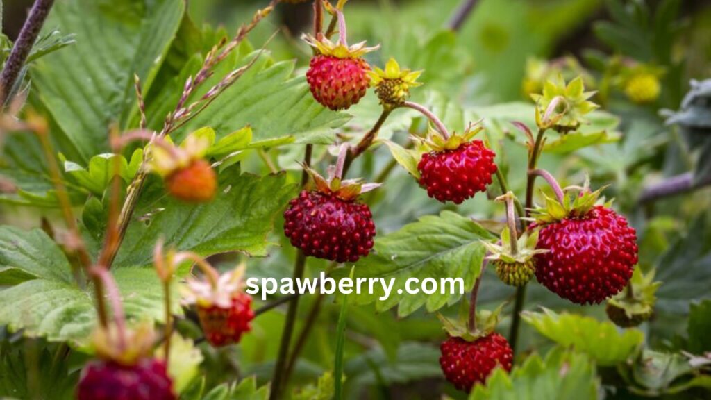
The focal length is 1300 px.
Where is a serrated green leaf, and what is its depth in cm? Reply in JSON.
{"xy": [211, 220], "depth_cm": 19.5}
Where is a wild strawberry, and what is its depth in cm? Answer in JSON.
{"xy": [585, 251], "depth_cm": 18.1}
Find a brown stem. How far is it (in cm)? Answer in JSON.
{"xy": [69, 218], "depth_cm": 15.2}
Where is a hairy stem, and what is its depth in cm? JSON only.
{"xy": [528, 212], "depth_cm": 20.5}
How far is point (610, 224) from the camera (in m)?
0.18
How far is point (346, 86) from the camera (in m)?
0.18
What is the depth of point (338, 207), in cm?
18.4
